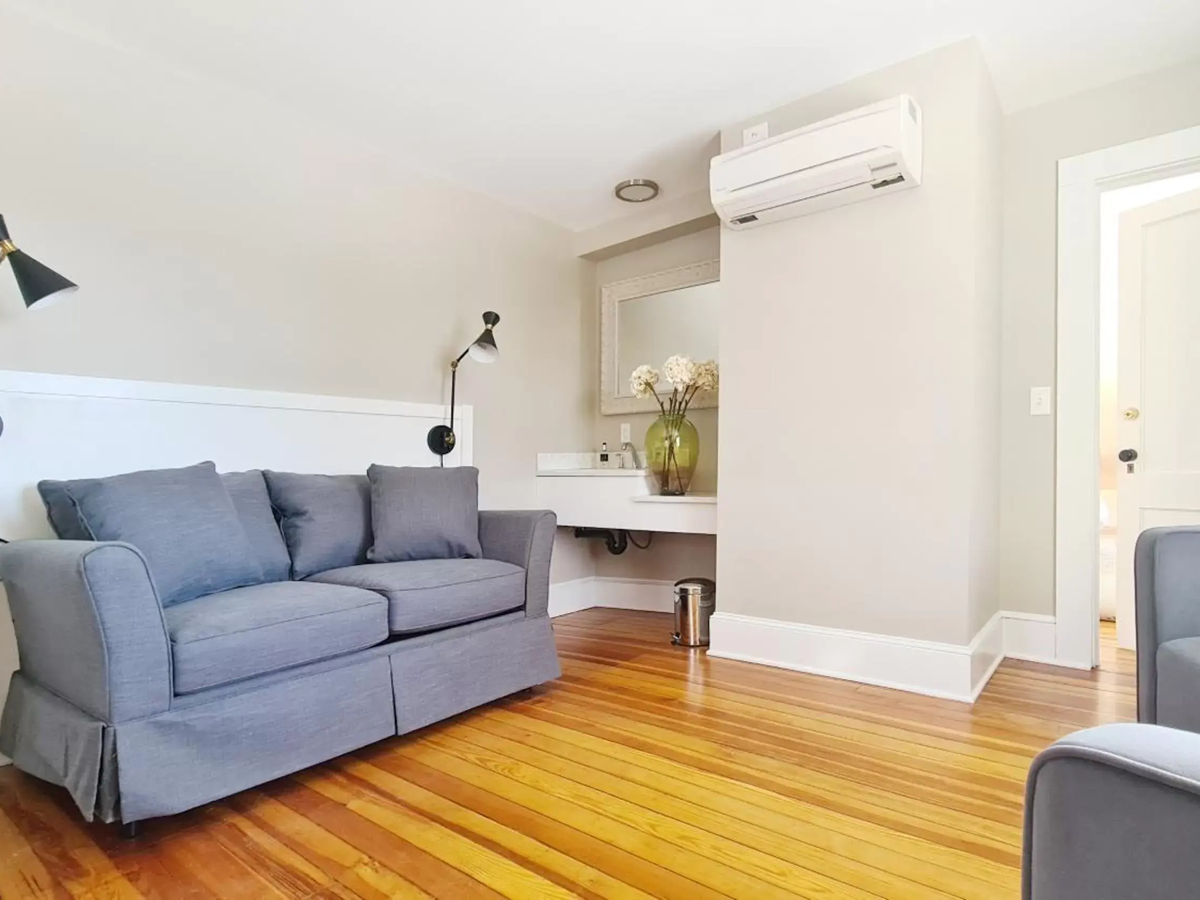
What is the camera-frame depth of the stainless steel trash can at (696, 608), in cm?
311.5
